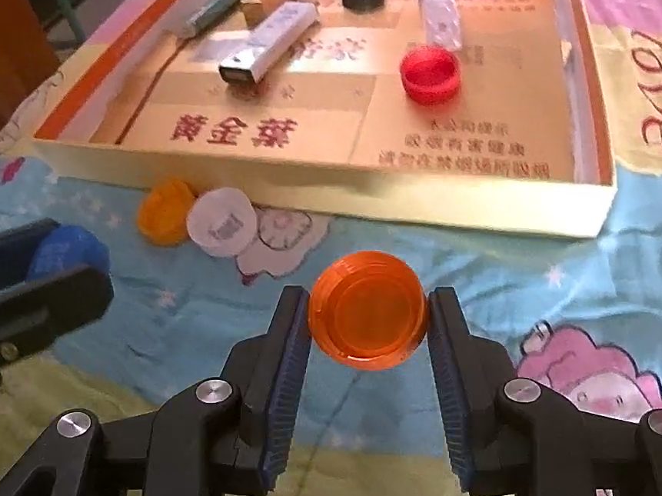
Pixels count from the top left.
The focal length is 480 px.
Jaw opening for the red cap at 430,72?
A) 3.0 cm
B) 1.7 cm
A
Please work out how wide the orange cap at 366,304 is.
2.9 cm
How far away does the orange cap at 366,304 sit from the point where this was shot?
A) 17.3 cm
B) 11.5 cm
C) 7.6 cm
D) 26.0 cm
B
How far is the red cap at 430,72 from me, looking through this camera?
A) 24.4 cm
B) 51.7 cm
C) 11.5 cm
A
